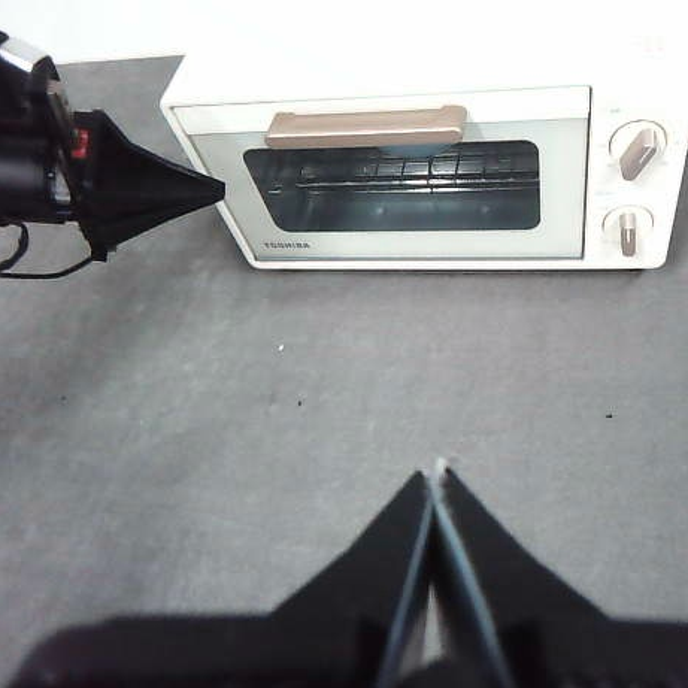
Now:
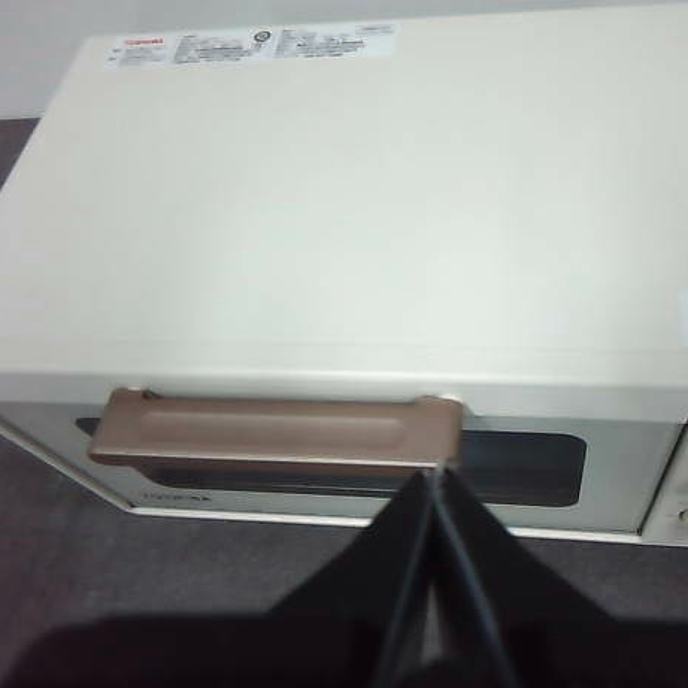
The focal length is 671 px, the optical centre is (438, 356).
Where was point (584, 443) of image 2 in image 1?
[536, 149]
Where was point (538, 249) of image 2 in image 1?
[507, 30]
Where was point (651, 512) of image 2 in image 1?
[585, 226]
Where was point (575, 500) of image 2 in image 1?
[539, 220]
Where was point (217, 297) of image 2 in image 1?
[330, 63]
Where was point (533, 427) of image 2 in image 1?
[506, 131]
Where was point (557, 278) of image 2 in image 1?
[517, 41]
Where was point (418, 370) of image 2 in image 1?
[441, 85]
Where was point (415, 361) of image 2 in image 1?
[440, 81]
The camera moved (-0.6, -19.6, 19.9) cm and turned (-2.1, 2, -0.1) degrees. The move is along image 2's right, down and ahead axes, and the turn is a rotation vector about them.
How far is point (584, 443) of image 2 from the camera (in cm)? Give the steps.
Same point in image 1: (536, 149)
Lens distortion: small
With the camera's turn undone = (536, 149) rotated by (2.1, -2, 0.1) degrees = (514, 123)
Parallax in y = 123 − 443 = -320 px
Pixels from centre = 123 − 356 = -233 px
Depth = (focal length × move down − pixels from centre × move ahead) ÷ parallax = (671 × (-19.6) − (-233) × 19.9) ÷ (-320) = (-13151.6 − (-4636.7)) ÷ (-320) = -8514.9 ÷ (-320) = 26.6 cm
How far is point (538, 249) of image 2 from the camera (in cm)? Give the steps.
Same point in image 1: (507, 30)
Lens distortion: small
With the camera's turn undone = (507, 30) rotated by (2.1, -2, 0.1) degrees = (485, 0)
Parallax in y = 0 − 249 = -249 px
Pixels from centre = 0 − 356 = -356 px
Depth = (focal length × move down − pixels from centre × move ahead) ÷ parallax = (671 × (-19.6) − (-356) × 19.9) ÷ (-249) = (-13151.6 − (-7084.4)) ÷ (-249) = -6067.2 ÷ (-249) = 24.4 cm
